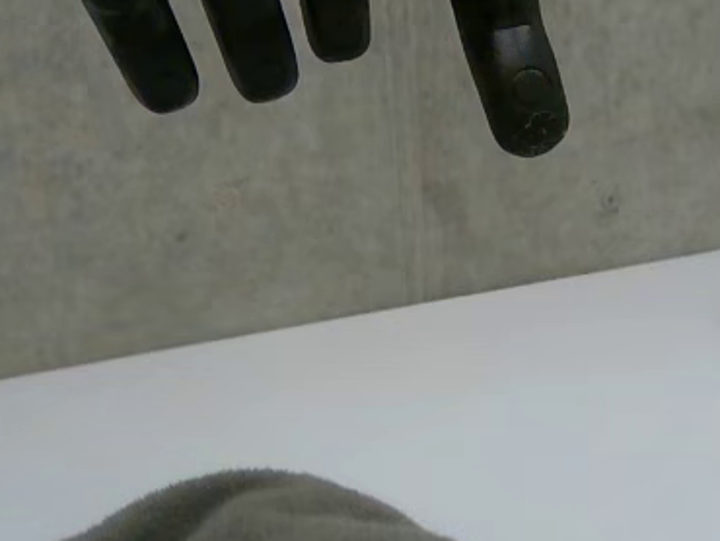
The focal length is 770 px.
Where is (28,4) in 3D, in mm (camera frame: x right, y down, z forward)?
(-249, -202, 610)

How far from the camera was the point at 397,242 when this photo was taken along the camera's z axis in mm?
734

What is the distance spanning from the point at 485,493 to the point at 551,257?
35.8 cm

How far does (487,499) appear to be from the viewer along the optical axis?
1.536ft

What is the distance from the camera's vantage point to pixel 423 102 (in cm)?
69.6

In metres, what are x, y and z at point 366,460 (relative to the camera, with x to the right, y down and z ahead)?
(0.006, 0.128, 0.525)

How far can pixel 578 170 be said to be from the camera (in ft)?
2.462

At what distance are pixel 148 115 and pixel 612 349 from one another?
0.432 m

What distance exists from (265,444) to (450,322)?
22.7 centimetres

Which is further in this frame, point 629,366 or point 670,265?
point 670,265

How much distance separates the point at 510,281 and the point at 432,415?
0.813ft

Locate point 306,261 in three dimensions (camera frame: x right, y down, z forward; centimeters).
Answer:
(-4.7, -0.8, 72.0)

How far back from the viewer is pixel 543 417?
1.789ft

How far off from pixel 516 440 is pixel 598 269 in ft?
1.073

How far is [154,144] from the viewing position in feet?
2.168

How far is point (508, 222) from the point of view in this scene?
29.63 inches

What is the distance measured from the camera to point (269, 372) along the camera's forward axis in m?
0.657

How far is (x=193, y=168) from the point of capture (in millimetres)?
673

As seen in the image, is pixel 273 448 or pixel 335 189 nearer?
pixel 273 448

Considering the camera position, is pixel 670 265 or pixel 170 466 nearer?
pixel 170 466

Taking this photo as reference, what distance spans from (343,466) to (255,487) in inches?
5.28
